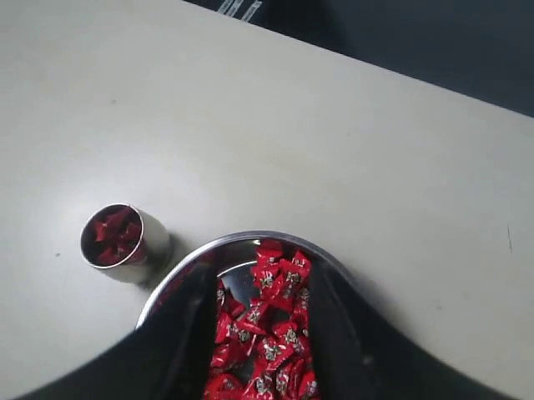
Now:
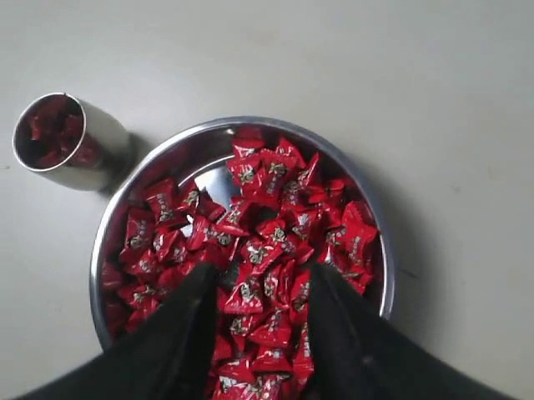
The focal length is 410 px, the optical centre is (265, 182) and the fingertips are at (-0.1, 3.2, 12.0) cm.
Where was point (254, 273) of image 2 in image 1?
[268, 369]
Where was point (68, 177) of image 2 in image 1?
[117, 272]
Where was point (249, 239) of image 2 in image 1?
[265, 337]
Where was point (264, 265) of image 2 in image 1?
[278, 362]
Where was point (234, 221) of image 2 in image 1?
[254, 320]
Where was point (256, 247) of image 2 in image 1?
[271, 345]
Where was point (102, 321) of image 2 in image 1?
out of view
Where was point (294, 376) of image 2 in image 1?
out of view
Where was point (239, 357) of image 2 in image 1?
out of view
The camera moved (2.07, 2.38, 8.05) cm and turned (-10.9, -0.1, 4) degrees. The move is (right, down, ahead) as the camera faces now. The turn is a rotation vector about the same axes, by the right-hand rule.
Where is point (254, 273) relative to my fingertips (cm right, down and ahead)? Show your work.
In image 1: (268, 369)
Lens distortion: small
Corrected for the turn = (268, 369) rotated by (10.9, 0.1, -4) degrees = (278, 281)
Disparity in x = 278 - 254 = 24 px
Pixels from centre = 278 - 265 = 13 px
Depth = (focal length * move right - pixels from centre * move ahead) / disparity = (410 * 2.07 - 13 * 8.05) / 24 = (848.7 - 104.65) / 24 = 744.05 / 24 = 31.0 cm
Right of the camera = (x - centre x) * depth / focal length = (254 - 265) * 31.0 / 410 = -0.8 cm
Down from the camera = (y - centre y) * depth / focal length = (273 - 182) * 31.0 / 410 = 6.9 cm
From the fingertips = (right, down, depth) - fingertips = (-0.8, 6.9, 31.0) - (-0.1, 3.2, 12.0) = (-0.7, 3.7, 19.0) cm
Would closing now pinch that exact spot? no
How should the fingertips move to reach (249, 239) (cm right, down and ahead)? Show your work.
In image 1: (265, 337)
Lens distortion: small
Corrected for the turn = (265, 337) rotated by (10.9, 0.1, -4) degrees = (273, 253)
Disparity in x = 273 - 249 = 24 px
Pixels from centre = 273 - 265 = 8 px
Depth = (focal length * move right - pixels from centre * move ahead) / disparity = (410 * 2.07 - 8 * 8.05) / 24 = (848.7 - 64.4) / 24 = 784.3 / 24 = 32.7 cm
Right of the camera = (x - centre x) * depth / focal length = (249 - 265) * 32.7 / 410 = -1.3 cm
Down from the camera = (y - centre y) * depth / focal length = (239 - 182) * 32.7 / 410 = 4.5 cm
From the fingertips = (right, down, depth) - fingertips = (-1.3, 4.5, 32.7) - (-0.1, 3.2, 12.0) = (-1.2, 1.3, 20.7) cm
Would closing now pinch that exact spot? no
